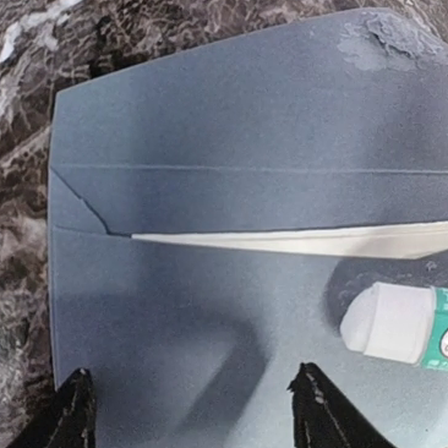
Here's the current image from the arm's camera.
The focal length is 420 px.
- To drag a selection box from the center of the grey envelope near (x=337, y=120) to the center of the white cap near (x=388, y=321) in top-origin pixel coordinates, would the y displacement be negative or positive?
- positive
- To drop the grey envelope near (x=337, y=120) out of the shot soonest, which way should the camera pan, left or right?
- left
